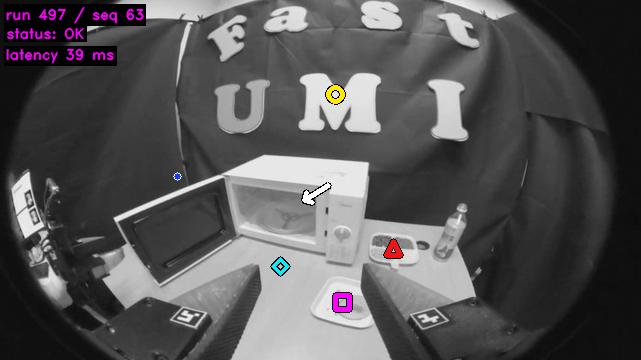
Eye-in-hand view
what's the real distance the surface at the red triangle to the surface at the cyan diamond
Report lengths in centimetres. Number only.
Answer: 35.6
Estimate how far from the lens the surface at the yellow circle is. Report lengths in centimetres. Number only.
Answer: 77.7
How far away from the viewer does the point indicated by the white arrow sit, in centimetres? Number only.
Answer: 67.7
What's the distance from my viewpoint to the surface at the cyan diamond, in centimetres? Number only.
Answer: 51.5
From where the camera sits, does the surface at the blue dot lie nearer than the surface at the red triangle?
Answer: No
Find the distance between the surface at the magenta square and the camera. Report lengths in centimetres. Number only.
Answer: 38.9
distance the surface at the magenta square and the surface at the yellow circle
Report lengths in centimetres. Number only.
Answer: 82.5
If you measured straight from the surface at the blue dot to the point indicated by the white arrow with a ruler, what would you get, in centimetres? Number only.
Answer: 67.6
